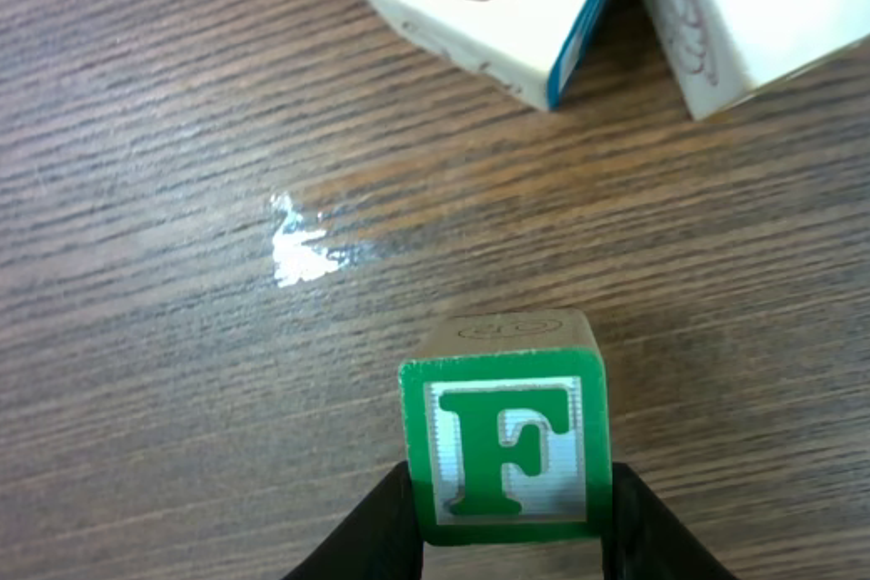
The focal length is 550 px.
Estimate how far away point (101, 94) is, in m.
0.107
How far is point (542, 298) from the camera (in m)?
0.106
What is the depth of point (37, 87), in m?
0.108
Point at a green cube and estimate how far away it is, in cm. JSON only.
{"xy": [502, 376], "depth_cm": 7.8}
